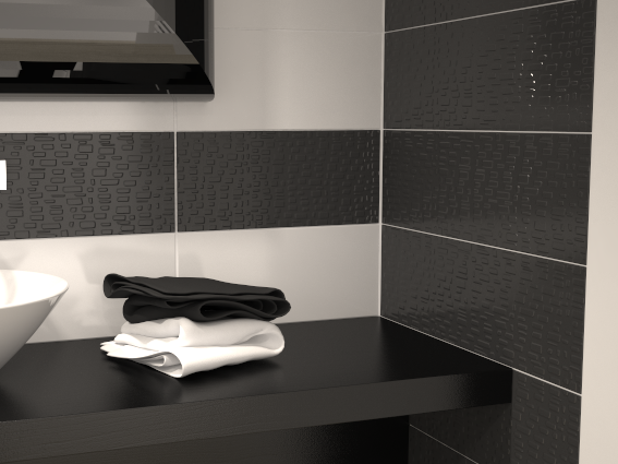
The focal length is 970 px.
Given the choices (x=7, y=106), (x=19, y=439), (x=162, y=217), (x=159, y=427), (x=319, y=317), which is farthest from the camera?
(x=319, y=317)

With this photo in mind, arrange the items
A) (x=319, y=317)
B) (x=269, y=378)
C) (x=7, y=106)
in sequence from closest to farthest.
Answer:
(x=269, y=378) < (x=7, y=106) < (x=319, y=317)

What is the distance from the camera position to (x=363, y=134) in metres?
2.86

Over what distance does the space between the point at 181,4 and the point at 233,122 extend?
44cm

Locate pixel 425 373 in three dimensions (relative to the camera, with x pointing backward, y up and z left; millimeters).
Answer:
(-2285, -330, -269)

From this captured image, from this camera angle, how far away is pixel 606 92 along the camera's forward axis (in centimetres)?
203

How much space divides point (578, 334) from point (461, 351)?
0.43 m

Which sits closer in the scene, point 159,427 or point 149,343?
point 159,427

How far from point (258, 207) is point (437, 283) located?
1.77 ft

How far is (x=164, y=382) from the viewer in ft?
7.11

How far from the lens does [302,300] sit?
284 cm

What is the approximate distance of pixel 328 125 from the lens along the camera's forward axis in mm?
2811

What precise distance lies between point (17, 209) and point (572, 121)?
1375 mm

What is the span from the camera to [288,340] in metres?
2.61

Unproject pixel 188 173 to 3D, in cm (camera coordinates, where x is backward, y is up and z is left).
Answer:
(-265, 16, 33)

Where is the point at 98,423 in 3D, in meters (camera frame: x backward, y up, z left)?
(-1.94, -0.39, 0.43)

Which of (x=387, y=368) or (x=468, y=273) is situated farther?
(x=468, y=273)

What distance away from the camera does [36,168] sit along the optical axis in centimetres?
248

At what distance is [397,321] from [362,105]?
0.64 m

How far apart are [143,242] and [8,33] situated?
70cm

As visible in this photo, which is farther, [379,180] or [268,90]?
[379,180]

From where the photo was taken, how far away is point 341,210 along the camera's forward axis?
2.86 meters

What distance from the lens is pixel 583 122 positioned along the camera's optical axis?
6.87ft
